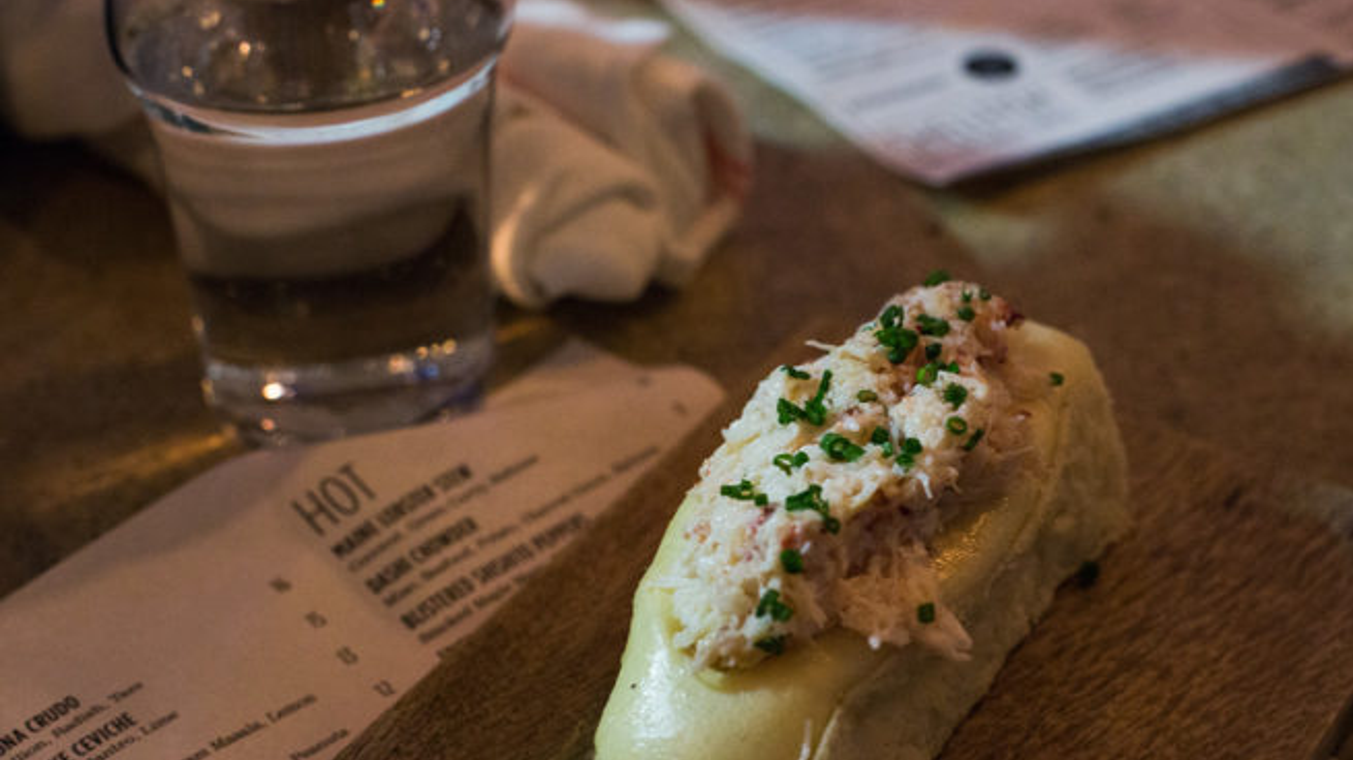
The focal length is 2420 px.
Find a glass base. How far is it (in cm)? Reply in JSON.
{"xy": [348, 393], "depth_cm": 53.2}
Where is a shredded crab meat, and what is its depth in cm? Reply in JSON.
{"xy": [852, 484], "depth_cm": 42.0}
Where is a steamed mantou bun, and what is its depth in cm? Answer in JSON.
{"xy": [856, 585], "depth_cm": 42.0}
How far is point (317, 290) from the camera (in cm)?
51.5
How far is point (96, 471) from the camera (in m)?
0.535
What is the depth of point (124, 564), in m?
0.492
